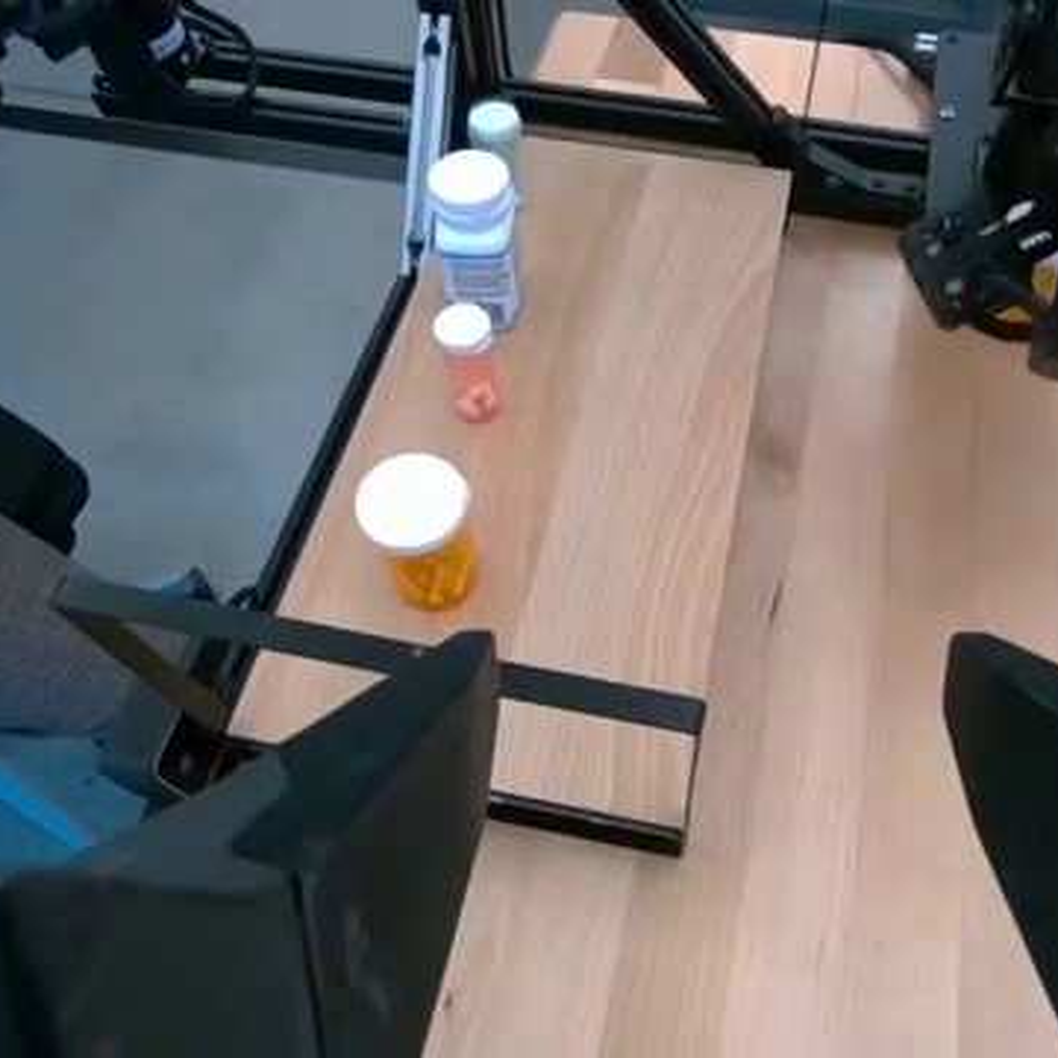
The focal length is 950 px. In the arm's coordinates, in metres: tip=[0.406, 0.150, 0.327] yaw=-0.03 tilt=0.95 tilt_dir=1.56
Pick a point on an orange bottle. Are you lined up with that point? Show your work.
Orange bottle: pixel (418, 530)
Going straight down, the gripper lands at: (676, 1015)
Offset right in the image ~ -0.101 m
Offset up in the image ~ 0.159 m
Image right, in the arm's axes = (cos(yaw), sin(yaw)) = (cos(-0.03), sin(-0.03)) = (1.000, -0.030)
Image up, in the arm's axes = (-sin(yaw), cos(yaw)) = (0.030, 1.000)
Move = offset right * image right + offset up * image up = -0.101 * (1.000, -0.030) + 0.159 * (0.030, 1.000) = (-0.096, 0.162) m
Goal = tip + move = (0.406, 0.150) + (-0.096, 0.162) = (0.310, 0.312) m
Length of the move = sqrt((-0.096)**2 + 0.162**2) = 0.188 m
Lined up (within 0.02 m)? 0.188 >= 0.02, so no
